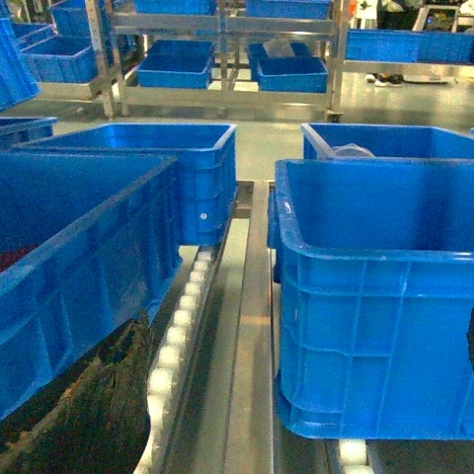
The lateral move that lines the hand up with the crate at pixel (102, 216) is 0.15 m to the left.
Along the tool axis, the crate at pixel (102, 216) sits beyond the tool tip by 0.22 m.
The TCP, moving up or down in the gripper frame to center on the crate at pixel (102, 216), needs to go 0.08 m down.
